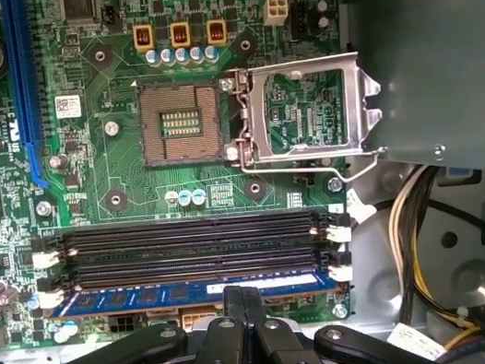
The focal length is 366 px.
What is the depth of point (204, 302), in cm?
17.2
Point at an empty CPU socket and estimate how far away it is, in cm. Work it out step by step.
Pixel: (182, 123)
Opposite edges: (176, 85), (183, 163)
Size in pixels = √((183 - 176)² + (163 - 85)²) = 78 px
True size ≈ 4.0 cm
Depth = focal length · true size / size in pixels = 366 · 4.0 / 78 = 18.8 cm
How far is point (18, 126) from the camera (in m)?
0.182
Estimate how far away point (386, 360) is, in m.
0.093
